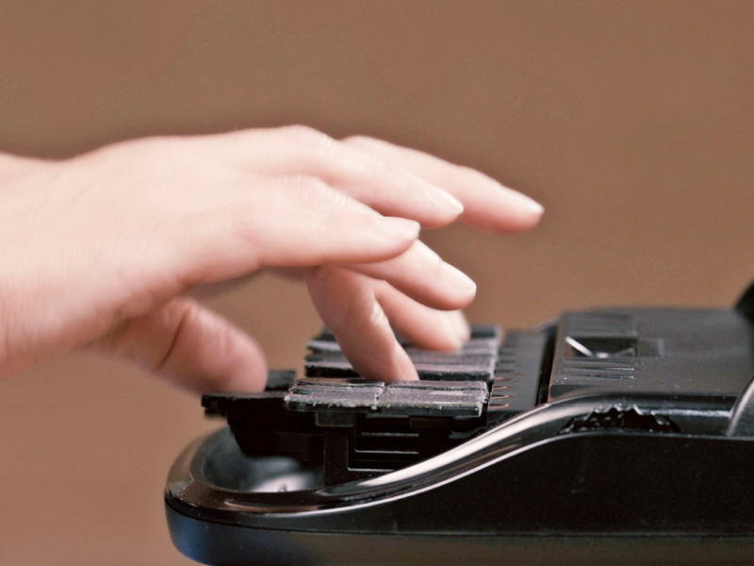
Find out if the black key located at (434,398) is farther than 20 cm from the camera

yep

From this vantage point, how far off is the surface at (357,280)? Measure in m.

roughly 0.415 m

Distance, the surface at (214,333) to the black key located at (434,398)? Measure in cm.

roughly 9.5 cm

